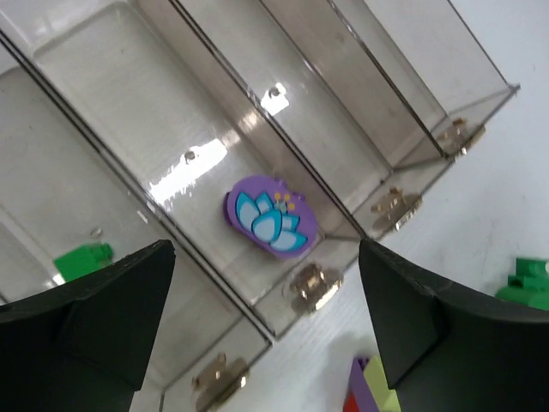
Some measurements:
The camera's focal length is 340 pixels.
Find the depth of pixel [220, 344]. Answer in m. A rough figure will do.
0.23 m
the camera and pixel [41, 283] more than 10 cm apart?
Yes
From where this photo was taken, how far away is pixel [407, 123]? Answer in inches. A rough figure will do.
9 in
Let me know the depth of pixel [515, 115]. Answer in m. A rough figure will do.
0.32 m
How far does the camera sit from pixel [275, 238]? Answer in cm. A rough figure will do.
21 cm
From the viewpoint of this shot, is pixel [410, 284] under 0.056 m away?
No
